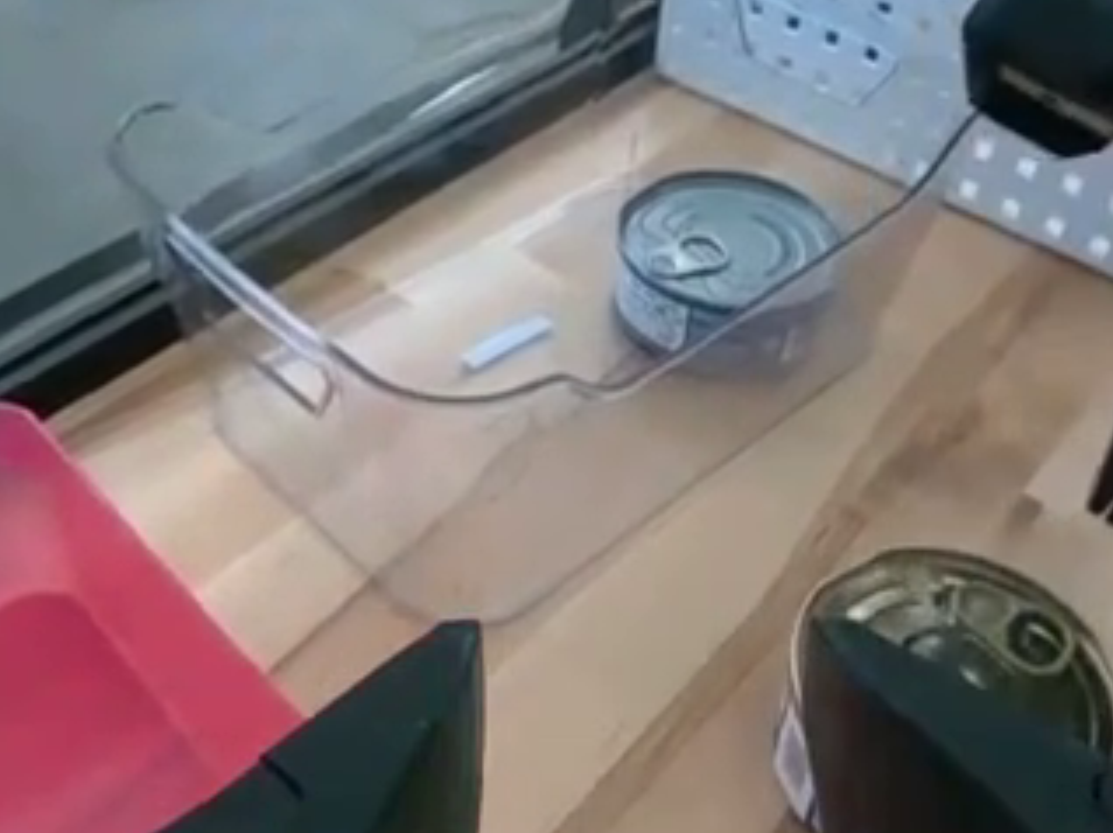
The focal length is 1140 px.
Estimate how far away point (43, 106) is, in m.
2.136
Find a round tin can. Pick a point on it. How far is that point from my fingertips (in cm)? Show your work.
Where the fingertips would meet: at (654, 660), depth ≈ 11.0 cm
Round tin can: at (722, 229), depth ≈ 43.3 cm
Forward = object depth − fingertip depth = 43.3 − 11.0 = 32.3 cm
Right of the fingertips ≈ 5.6 cm
Down from the fingertips ≈ -10.8 cm
Distance = √(forward² + right² + down²) = √(32.3² + 5.6² + (-10.8)²) = 34.5 cm
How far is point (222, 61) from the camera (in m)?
2.294
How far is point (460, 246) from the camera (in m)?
0.468
